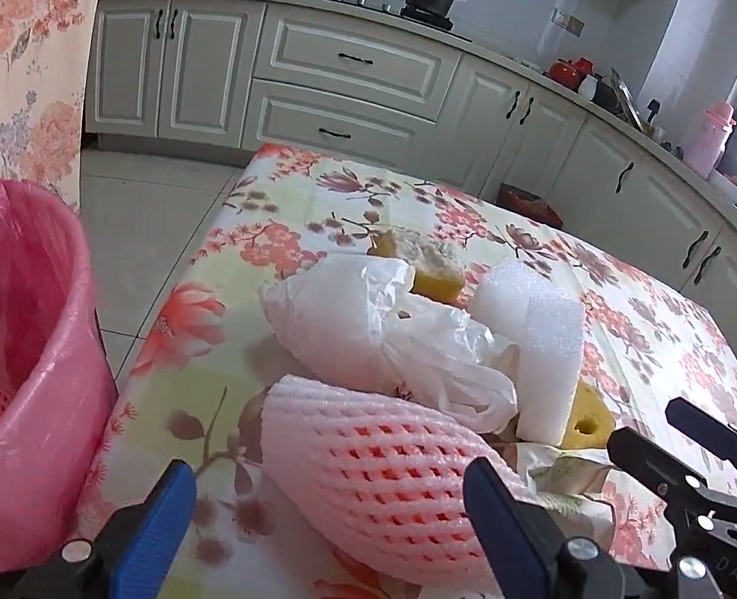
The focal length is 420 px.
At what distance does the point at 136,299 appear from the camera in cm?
100.7

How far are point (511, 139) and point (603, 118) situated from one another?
1.320ft

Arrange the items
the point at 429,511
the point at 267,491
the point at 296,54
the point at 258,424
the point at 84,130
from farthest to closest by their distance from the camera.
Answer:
the point at 84,130
the point at 296,54
the point at 258,424
the point at 267,491
the point at 429,511

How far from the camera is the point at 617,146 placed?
1.284 meters

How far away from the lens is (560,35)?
5.545 feet

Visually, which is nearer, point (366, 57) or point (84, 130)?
point (366, 57)

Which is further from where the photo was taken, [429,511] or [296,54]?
[296,54]

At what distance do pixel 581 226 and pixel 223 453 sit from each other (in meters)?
1.586

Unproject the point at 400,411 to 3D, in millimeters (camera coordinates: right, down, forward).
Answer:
(12, 40, 148)

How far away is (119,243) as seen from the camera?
1149mm

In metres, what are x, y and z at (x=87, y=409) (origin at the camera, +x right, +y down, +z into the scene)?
(-0.122, 0.045, 0.149)

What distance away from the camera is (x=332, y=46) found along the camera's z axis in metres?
1.360

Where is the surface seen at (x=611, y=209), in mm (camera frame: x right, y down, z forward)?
(854, -340, 1285)

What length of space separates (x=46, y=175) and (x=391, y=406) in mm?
546

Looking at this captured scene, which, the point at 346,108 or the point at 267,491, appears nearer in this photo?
the point at 267,491

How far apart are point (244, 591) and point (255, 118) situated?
5.507ft

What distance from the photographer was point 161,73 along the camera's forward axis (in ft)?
4.490

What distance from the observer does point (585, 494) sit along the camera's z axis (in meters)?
0.214

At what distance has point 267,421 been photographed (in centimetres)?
15.4

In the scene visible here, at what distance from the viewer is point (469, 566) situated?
129mm

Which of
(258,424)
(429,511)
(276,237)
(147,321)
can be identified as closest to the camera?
(429,511)

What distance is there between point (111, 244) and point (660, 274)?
64.81 inches

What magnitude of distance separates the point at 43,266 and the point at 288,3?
149.4 centimetres
